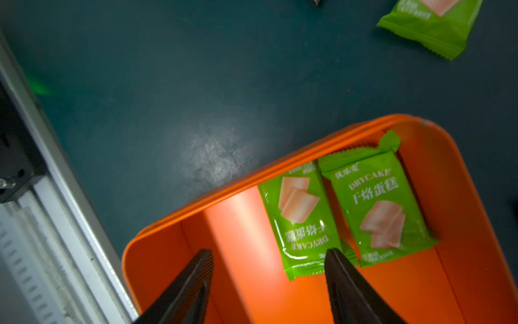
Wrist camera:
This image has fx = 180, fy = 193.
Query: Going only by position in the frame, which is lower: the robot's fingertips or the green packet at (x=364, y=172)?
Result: The robot's fingertips are lower in the frame.
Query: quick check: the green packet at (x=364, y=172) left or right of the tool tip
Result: Right, as far as I can tell.
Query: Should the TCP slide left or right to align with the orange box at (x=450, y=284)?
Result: It's right for the orange box at (x=450, y=284).
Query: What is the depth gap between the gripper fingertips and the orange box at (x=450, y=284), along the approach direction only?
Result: 1.9 centimetres along the approach axis.
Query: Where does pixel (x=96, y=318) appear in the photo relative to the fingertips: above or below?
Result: In the photo, pixel (x=96, y=318) is below the fingertips.
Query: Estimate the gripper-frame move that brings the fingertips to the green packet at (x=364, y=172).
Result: Shift 6.7 centimetres to the right, 2.8 centimetres up and 4.1 centimetres forward.
